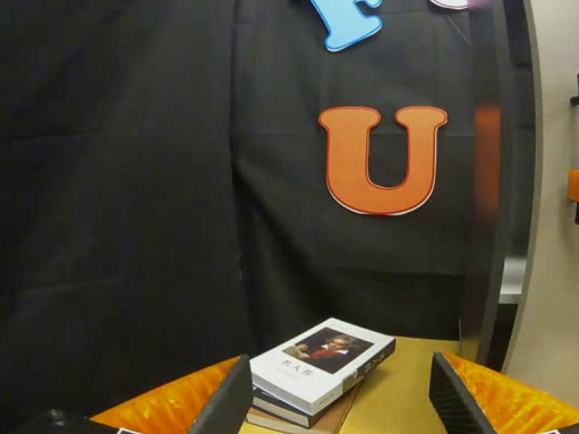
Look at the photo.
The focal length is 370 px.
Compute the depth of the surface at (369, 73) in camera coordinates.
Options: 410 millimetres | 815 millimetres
815 millimetres

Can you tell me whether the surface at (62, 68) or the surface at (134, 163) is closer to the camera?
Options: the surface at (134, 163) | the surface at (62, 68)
the surface at (62, 68)

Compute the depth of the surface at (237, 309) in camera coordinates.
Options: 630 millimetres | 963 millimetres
963 millimetres

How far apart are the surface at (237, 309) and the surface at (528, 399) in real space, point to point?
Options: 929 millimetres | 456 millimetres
929 millimetres

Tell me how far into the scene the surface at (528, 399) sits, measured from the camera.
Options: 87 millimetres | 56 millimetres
87 millimetres

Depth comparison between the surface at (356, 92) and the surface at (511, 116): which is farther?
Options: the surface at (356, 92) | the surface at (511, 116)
the surface at (356, 92)

